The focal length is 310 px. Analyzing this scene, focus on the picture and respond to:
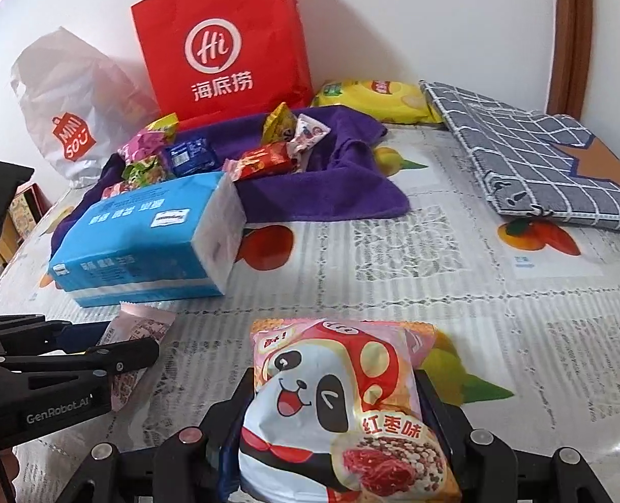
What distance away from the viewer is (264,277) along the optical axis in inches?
8.58

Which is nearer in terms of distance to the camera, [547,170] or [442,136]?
[547,170]

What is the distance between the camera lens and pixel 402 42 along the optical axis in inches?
16.74

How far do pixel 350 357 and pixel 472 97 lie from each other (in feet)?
1.716

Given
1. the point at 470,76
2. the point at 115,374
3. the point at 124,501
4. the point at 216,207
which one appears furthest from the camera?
the point at 470,76

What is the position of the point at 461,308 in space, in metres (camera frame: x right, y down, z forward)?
(0.092, 0.033, 0.173)

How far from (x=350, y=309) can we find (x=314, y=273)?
0.040m

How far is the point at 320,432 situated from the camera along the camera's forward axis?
65mm

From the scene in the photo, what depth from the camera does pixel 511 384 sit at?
0.130 m

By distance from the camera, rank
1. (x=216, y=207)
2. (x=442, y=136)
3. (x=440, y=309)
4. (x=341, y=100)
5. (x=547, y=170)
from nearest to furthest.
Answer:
(x=440, y=309) < (x=216, y=207) < (x=547, y=170) < (x=442, y=136) < (x=341, y=100)

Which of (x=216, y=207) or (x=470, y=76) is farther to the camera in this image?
(x=470, y=76)

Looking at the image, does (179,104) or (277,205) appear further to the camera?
(179,104)

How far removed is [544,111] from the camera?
44.1cm

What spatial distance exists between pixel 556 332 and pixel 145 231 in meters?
0.271

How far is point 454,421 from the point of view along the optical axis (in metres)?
0.070

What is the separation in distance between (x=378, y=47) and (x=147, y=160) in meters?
0.396

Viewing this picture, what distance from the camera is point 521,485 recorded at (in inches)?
1.84

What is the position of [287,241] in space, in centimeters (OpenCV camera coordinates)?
(-1.7, -0.8, 24.3)

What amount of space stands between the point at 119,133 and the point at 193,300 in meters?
0.384

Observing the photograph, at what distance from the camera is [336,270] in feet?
0.697

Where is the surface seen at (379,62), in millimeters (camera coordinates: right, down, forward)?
(108, -326, 455)

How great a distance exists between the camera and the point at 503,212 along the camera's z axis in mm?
215

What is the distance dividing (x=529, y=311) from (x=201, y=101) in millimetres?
470
